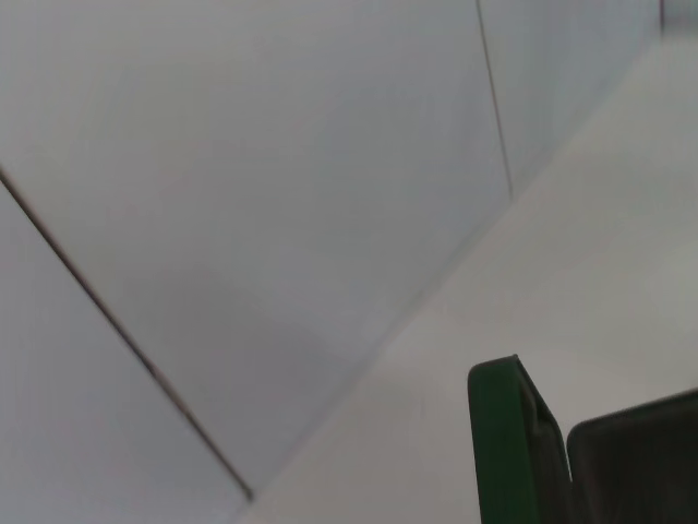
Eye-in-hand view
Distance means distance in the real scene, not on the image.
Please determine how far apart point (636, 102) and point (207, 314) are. 581 mm
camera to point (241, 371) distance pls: 450 mm
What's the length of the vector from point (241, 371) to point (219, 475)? 74 mm
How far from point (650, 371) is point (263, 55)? 343 mm
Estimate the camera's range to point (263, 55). 399 mm
